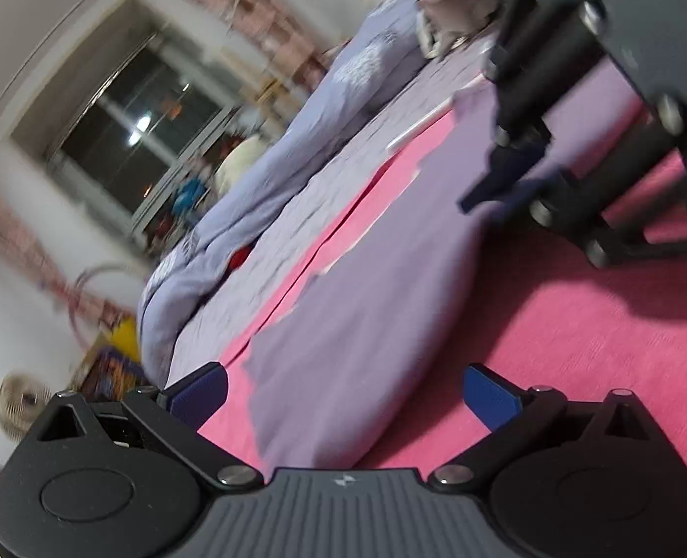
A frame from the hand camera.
<question>Range to point (x=168, y=495)?
[A] 3 centimeters
[B] 5 centimeters
[C] 8 centimeters</question>
<answer>B</answer>
<question>Is point (x=254, y=153) nearer to the camera than point (x=187, y=253), or the other way round?
[A] point (x=187, y=253)
[B] point (x=254, y=153)</question>
<answer>A</answer>
<question>I'd like to know the distance between point (x=187, y=253) and point (x=168, y=495).
[A] 101 centimeters
[B] 189 centimeters
[C] 54 centimeters</question>
<answer>A</answer>
<question>What's the distance to point (x=520, y=492) from the camera position?
[A] 5 centimeters
[B] 14 centimeters
[C] 8 centimeters</question>
<answer>A</answer>
